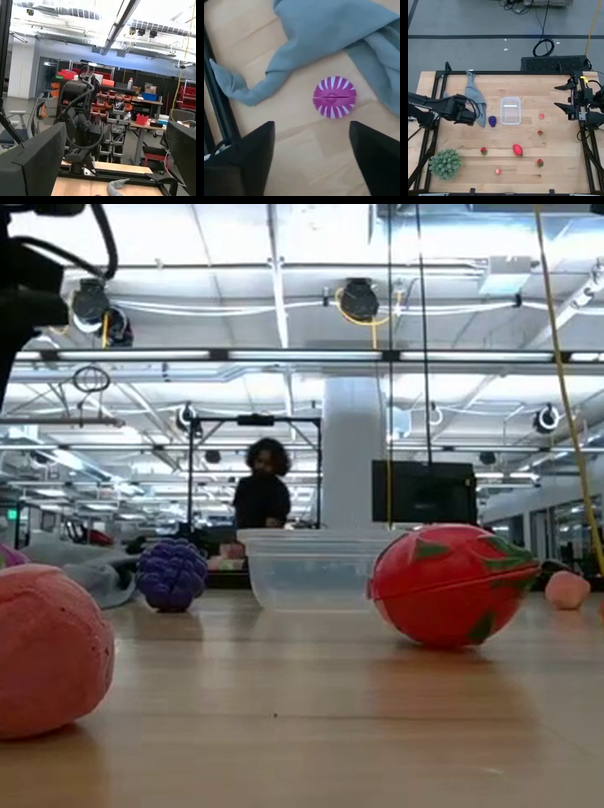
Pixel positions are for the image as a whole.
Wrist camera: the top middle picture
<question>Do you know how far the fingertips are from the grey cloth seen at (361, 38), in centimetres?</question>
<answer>~16 centimetres.</answer>
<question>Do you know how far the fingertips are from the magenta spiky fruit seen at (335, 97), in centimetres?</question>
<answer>~11 centimetres.</answer>
